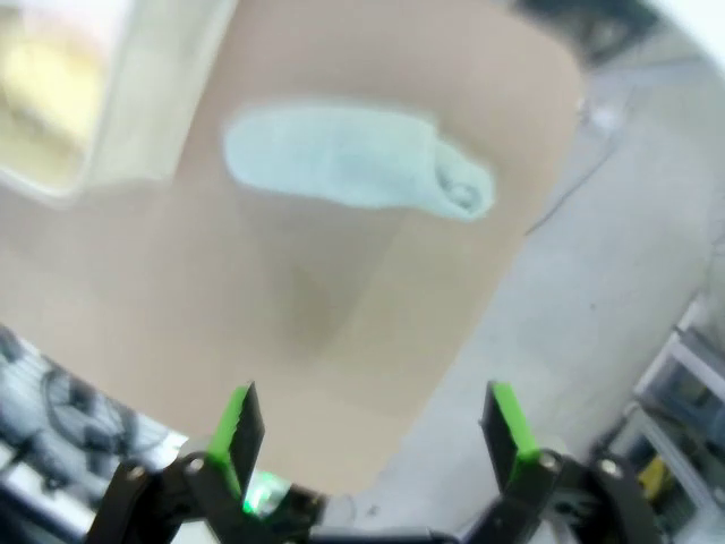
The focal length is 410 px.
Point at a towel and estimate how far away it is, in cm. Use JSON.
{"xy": [356, 155], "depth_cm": 34.4}
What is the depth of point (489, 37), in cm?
32.4
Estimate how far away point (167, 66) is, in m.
0.269
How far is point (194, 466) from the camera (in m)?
0.094
